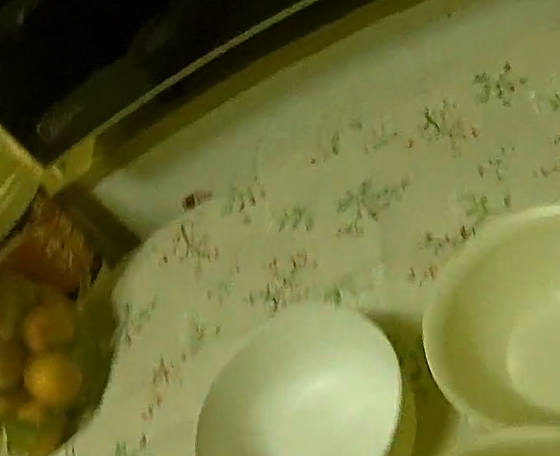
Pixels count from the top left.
Input: What's the distance from my viewpoint to the surface at (76, 390)? Use cm.
Output: 42.5 centimetres from the camera.
Input: Which of the surface at (254, 296) and the surface at (549, 250) is at the front, depth-wise?
Output: The surface at (549, 250) is nearer.
Input: In this picture, how far from the camera is the surface at (557, 43)? Use cm.
Output: Maybe 41.3 centimetres.
Input: Looking at this photo, what's the depth of the surface at (377, 231)? Use cm.
Output: Depth: 39.2 centimetres.
Input: Camera-to-surface at (534, 427) range? Use cm.
Output: Looks like 21.7 centimetres.
Input: How far into the scene is the surface at (156, 146), counting from the camera? Use cm.
Output: About 50.5 centimetres from the camera.
Input: What's the straight distance from the surface at (557, 43) over to the surface at (534, 427)? Use cm.
Output: 30.6 centimetres
